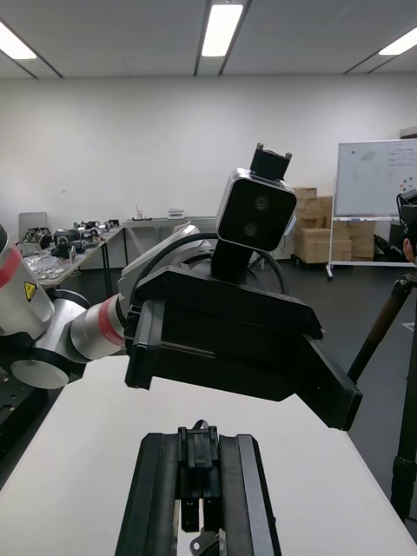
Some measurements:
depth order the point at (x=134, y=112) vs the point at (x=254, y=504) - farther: point at (x=134, y=112)
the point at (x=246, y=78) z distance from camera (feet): 15
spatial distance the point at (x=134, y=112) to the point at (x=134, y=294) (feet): 16
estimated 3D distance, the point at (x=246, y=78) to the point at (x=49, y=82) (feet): 8
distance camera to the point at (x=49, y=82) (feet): 14
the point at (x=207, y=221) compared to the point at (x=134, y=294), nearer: point at (x=134, y=294)
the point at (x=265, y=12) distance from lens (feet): 10
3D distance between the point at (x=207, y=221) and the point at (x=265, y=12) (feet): 8
